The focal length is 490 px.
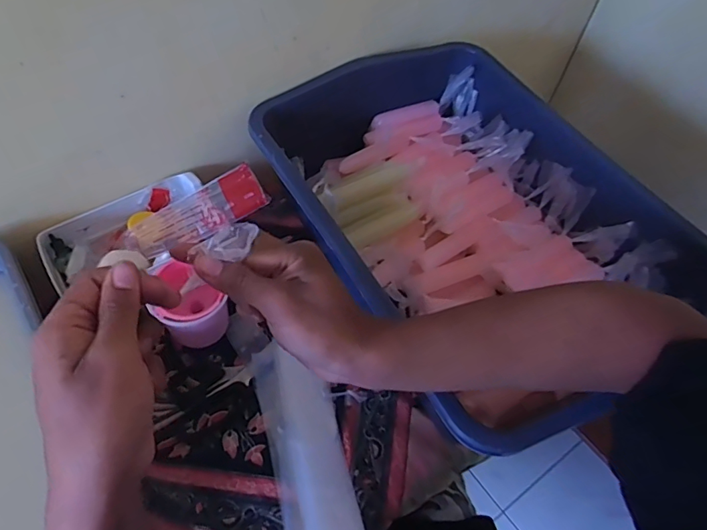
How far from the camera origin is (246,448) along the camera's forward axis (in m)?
0.51

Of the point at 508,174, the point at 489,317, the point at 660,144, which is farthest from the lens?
the point at 660,144

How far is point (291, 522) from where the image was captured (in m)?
0.47

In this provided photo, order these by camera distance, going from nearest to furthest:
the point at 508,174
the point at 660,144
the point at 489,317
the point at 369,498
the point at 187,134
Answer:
the point at 489,317
the point at 369,498
the point at 187,134
the point at 508,174
the point at 660,144

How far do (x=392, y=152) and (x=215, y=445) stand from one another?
43.3cm

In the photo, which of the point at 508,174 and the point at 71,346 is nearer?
the point at 71,346

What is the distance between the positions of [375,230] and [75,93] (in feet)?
1.16

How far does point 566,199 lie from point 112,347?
55.8 centimetres

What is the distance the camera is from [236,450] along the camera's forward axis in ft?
1.67

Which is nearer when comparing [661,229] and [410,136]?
[661,229]

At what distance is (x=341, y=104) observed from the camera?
26.21 inches

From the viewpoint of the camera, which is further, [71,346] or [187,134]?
[187,134]

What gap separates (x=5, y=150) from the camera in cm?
45.7

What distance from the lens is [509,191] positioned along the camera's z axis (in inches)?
25.80

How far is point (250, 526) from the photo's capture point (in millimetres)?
467

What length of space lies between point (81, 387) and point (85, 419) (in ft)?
0.05

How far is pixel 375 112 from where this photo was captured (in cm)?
69.4

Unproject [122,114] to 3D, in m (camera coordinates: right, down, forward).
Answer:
(-0.244, -0.159, 0.501)

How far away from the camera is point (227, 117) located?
567mm

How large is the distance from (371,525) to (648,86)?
38.19 inches

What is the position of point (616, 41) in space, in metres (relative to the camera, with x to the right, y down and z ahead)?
(0.510, -0.435, 0.987)

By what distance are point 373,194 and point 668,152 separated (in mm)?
786

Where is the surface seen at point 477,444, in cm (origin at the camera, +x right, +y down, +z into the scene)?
(9.8, 14.2, 39.6)
